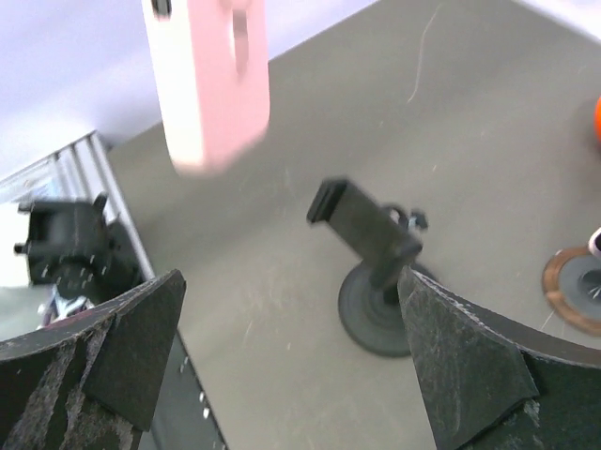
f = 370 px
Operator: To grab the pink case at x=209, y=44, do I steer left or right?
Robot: Left
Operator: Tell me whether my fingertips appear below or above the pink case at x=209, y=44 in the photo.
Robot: Below
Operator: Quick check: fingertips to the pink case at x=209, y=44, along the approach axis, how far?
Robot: 2.7 centimetres
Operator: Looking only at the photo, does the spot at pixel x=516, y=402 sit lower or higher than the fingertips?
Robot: Lower
